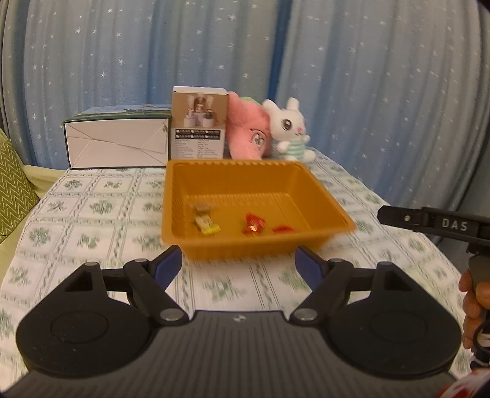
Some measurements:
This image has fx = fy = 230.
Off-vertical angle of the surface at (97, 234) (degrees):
90
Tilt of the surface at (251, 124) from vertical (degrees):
20
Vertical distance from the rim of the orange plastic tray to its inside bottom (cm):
6.4
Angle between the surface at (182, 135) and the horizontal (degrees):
88
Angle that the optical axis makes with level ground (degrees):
33
